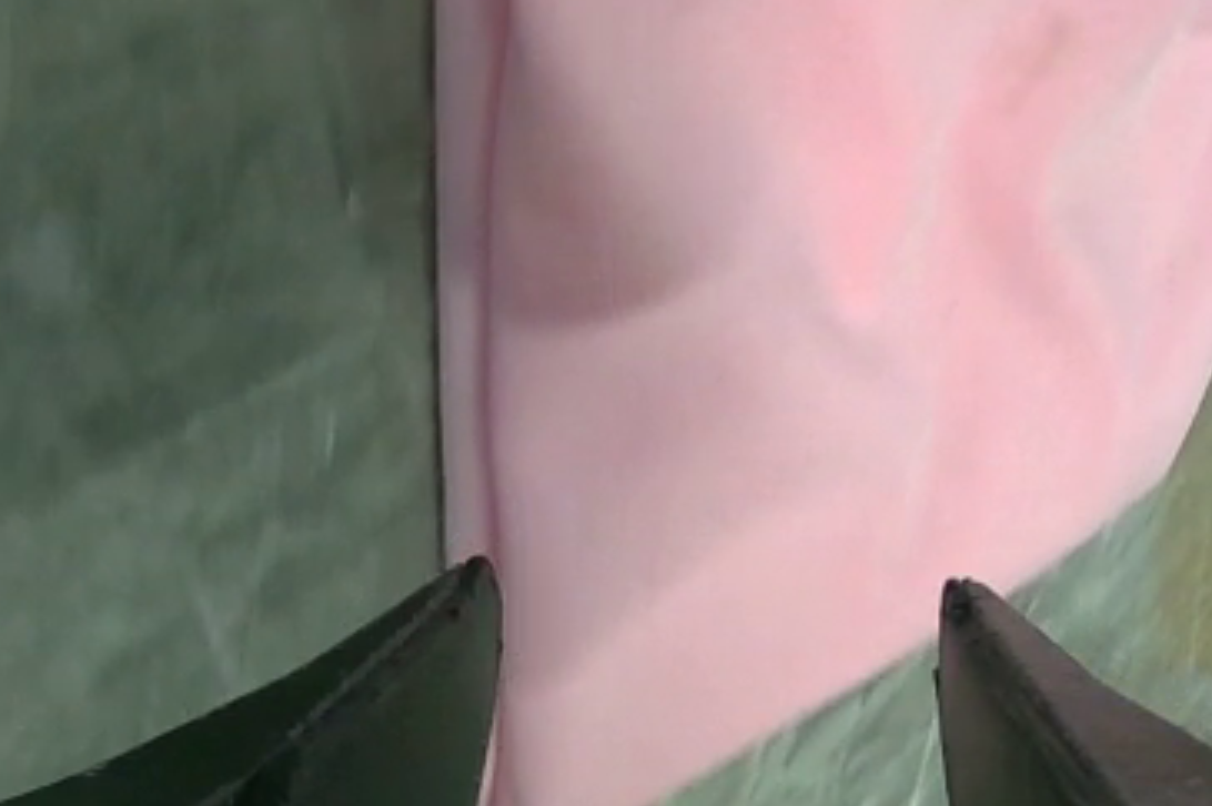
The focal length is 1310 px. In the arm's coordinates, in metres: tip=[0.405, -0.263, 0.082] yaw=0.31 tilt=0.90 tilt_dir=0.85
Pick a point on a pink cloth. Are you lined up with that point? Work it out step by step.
Pink cloth: pixel (874, 88)
Where the gripper would land if it went straight down: (391, 425)
Gap right in the image ≈ 0.079 m
Gap up in the image ≈ 0.040 m
Image right, in the arm's axes = (cos(yaw), sin(yaw)) = (cos(0.31), sin(0.31)) = (0.952, 0.305)
Image up, in the arm's axes = (-sin(yaw), cos(yaw)) = (-0.305, 0.952)
Move = gap right × image right + gap up × image up = 0.079 × (0.952, 0.305) + 0.040 × (-0.305, 0.952) = (0.063, 0.062) m
New position = tip + move = (0.405, -0.263) + (0.063, 0.062) = (0.468, -0.201) m
Distance to move = √(0.063² + 0.062²) = 0.088 m
Lined up (within 0.02 m)? 0.088 ≥ 0.02, so no
